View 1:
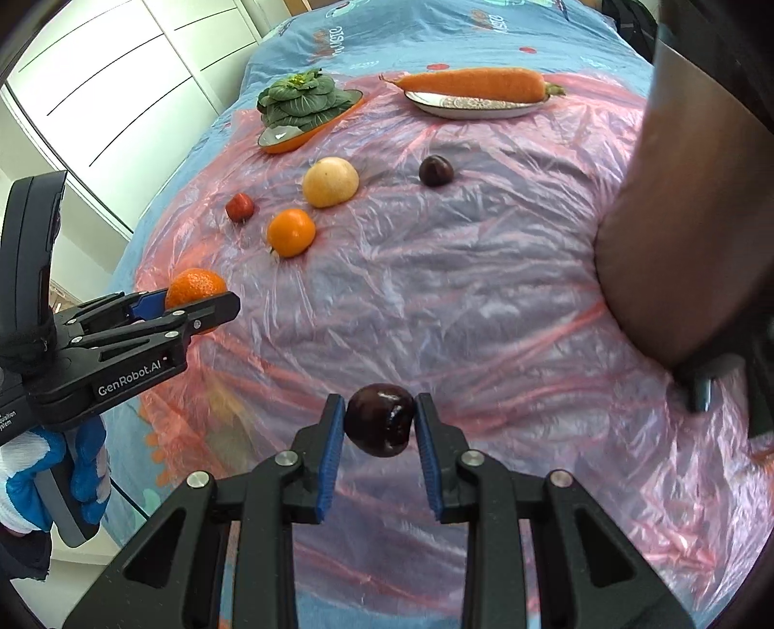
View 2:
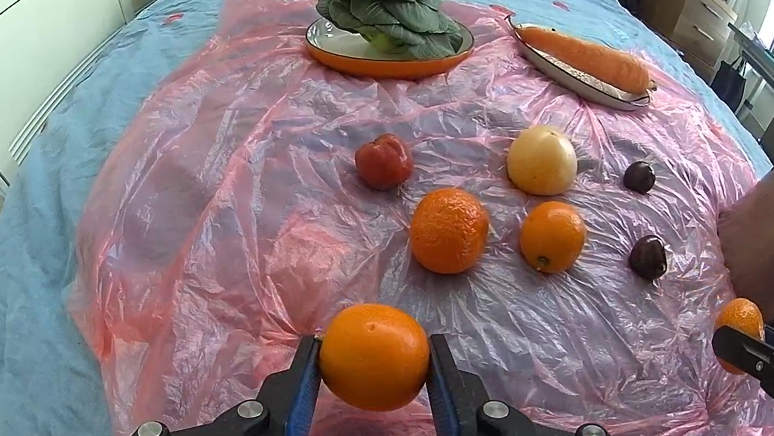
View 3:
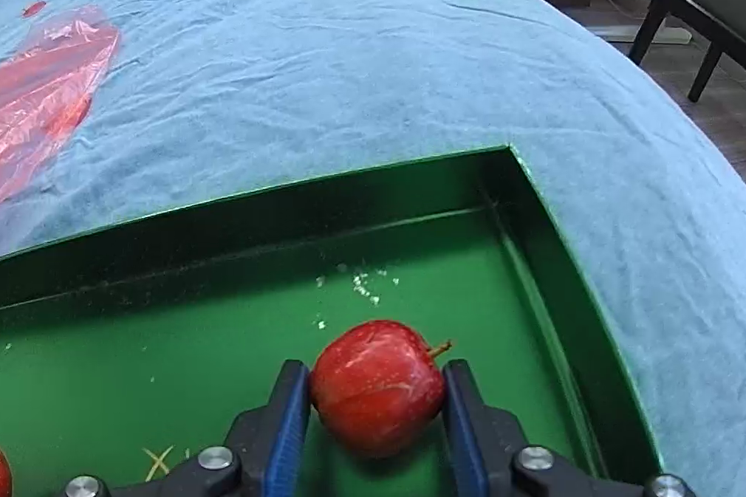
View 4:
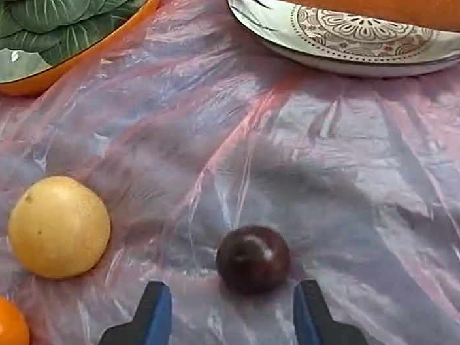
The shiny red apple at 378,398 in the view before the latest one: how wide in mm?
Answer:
The shiny red apple at 378,398 in the view before the latest one is roughly 34mm across.
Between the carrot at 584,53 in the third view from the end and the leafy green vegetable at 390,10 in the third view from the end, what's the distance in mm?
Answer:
A straight line from the carrot at 584,53 in the third view from the end to the leafy green vegetable at 390,10 in the third view from the end would be 224mm long.
